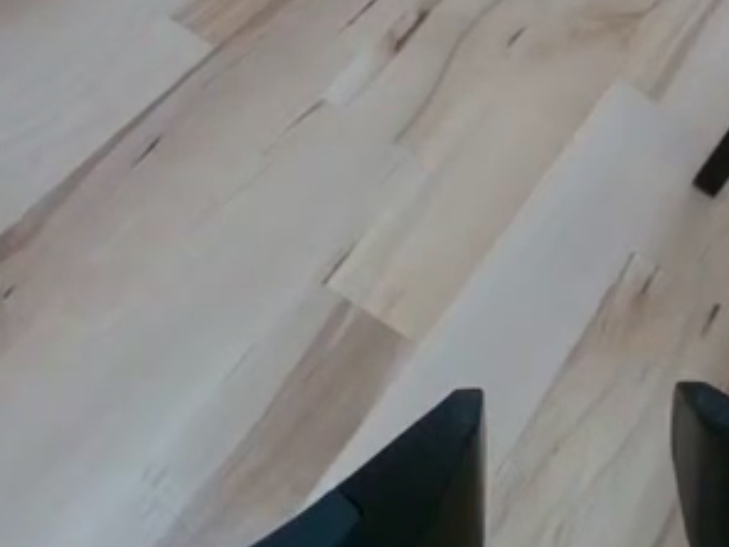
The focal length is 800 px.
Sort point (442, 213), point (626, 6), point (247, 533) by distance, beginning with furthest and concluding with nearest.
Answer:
point (626, 6) > point (442, 213) > point (247, 533)

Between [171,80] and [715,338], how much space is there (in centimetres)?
22.0

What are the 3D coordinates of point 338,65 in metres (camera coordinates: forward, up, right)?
(0.318, 0.081, -0.009)

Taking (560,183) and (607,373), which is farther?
(560,183)

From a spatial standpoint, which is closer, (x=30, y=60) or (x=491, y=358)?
(x=491, y=358)

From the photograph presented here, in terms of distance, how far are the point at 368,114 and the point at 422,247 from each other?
60 mm

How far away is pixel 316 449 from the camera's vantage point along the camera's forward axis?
9.83 inches

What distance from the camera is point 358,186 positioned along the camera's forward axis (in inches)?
11.55

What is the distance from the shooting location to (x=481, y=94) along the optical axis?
316 mm

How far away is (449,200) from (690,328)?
0.100m

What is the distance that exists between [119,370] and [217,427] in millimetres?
35

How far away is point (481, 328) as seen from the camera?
0.270 metres

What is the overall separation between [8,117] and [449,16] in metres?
0.169

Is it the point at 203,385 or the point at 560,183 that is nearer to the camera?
the point at 203,385

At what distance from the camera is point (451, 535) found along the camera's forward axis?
0.252 ft

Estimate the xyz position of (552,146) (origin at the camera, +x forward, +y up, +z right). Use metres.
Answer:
(0.307, 0.050, 0.074)

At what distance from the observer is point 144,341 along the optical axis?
264 mm

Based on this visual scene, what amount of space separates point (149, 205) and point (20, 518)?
0.104 metres

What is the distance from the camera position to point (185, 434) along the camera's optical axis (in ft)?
0.822

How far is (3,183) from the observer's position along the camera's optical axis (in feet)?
0.938

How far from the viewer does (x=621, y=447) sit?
253 millimetres

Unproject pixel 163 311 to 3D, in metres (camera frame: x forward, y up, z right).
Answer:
(0.268, -0.012, -0.062)

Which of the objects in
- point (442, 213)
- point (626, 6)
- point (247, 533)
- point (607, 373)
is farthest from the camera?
point (626, 6)
